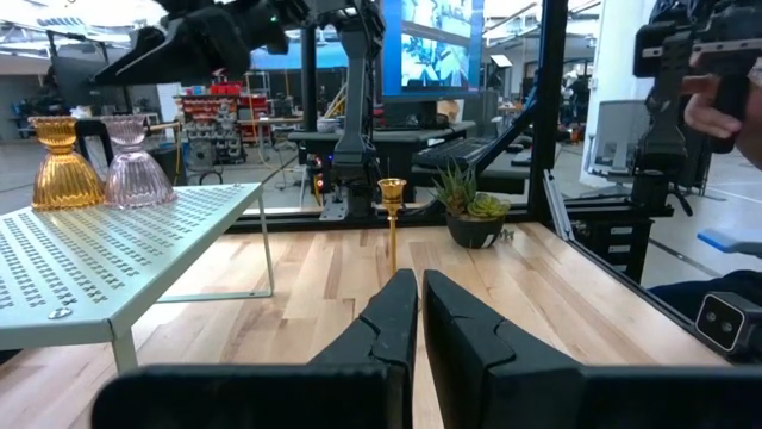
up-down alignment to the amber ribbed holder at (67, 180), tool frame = Down: 3.8 centimeters.
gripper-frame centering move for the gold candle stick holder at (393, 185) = Left: 0.2 centimeters; down: 5.1 centimeters.
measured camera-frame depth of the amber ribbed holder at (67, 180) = 37.3 centimeters.
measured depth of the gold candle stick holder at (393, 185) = 40.6 centimeters.
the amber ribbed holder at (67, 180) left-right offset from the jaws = Left: 32.1 centimeters.
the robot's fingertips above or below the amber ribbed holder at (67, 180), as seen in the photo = Below.
